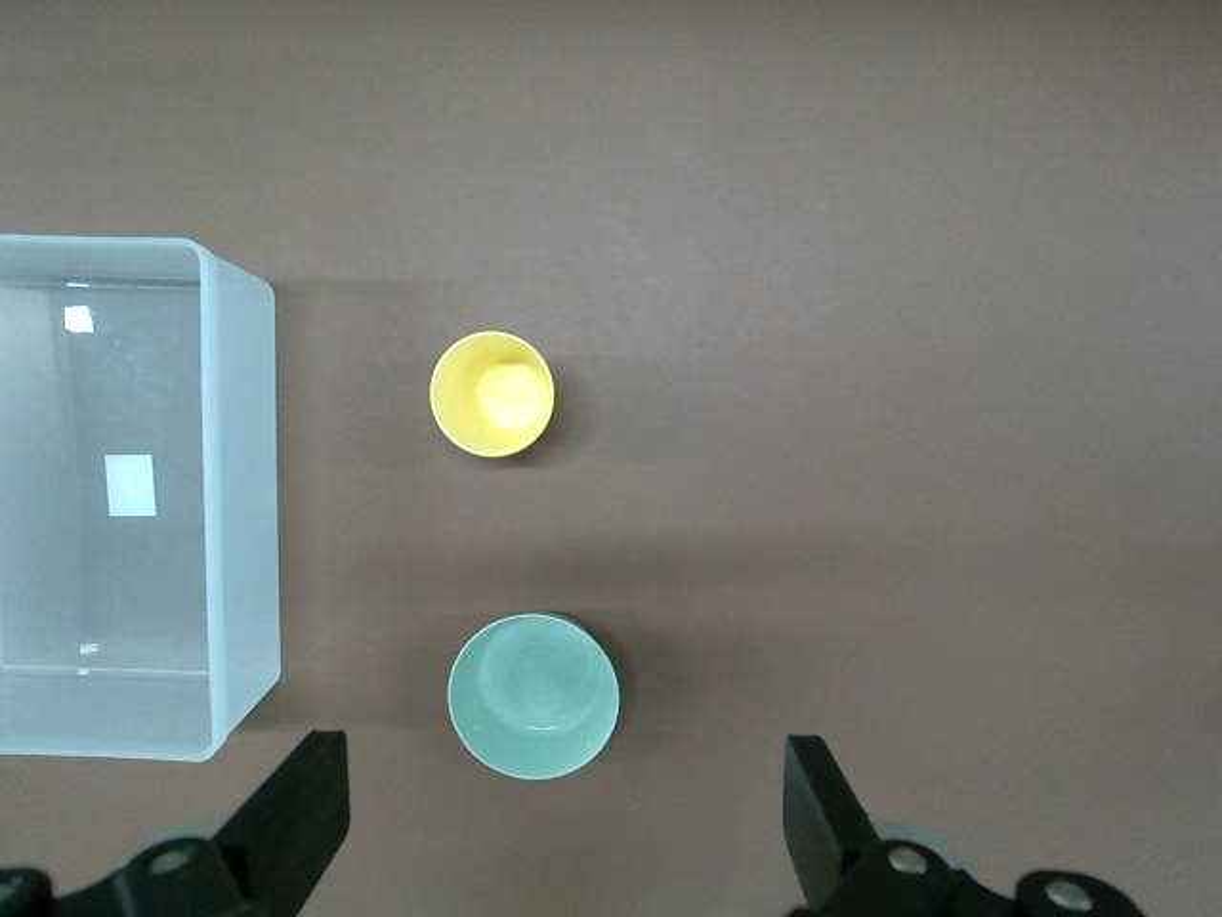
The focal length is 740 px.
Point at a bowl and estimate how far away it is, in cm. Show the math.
Location: (531, 698)
Opposite edges: (447, 697), (619, 697)
Apparent size = 619 − 447 = 172 px
True size ≈ 12.4 cm
Depth = focal length × true size / apparent size = 740 × 12.4 / 172 = 53.3 cm
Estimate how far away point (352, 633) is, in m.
0.56
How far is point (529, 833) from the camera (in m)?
0.57
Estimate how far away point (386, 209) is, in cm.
52.6
